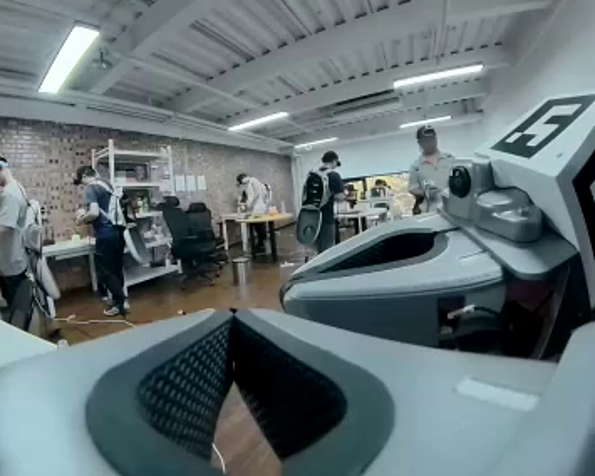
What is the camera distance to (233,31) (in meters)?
2.109

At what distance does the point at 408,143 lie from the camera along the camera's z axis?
4930 mm

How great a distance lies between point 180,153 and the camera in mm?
4090

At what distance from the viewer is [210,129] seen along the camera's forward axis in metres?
4.575

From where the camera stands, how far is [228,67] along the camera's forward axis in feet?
9.529

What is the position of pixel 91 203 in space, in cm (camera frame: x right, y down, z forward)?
(-200.8, -27.1, 194.8)

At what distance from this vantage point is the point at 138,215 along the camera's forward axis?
2.832 m

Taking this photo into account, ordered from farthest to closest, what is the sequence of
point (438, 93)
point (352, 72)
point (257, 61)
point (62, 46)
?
point (438, 93) → point (352, 72) → point (257, 61) → point (62, 46)

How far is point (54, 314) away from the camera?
1.935 m

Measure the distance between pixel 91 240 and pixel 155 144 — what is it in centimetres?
208.1

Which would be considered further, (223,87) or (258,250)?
(258,250)

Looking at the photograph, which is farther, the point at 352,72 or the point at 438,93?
the point at 438,93

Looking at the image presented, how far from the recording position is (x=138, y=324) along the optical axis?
2115 mm

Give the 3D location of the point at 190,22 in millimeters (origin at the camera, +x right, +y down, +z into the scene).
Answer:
(-803, -1767, 1475)

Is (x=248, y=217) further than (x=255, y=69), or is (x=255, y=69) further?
(x=248, y=217)

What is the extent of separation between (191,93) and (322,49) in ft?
7.135

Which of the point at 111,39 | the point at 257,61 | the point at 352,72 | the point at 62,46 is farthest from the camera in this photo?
the point at 352,72

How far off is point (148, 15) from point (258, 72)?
1.635 m

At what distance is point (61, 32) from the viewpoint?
3.992ft

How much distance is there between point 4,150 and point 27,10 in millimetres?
1662

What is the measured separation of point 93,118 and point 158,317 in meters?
2.887

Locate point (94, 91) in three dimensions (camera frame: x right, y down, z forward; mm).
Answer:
(-2405, -1737, 2073)

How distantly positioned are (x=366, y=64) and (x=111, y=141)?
391.0 cm
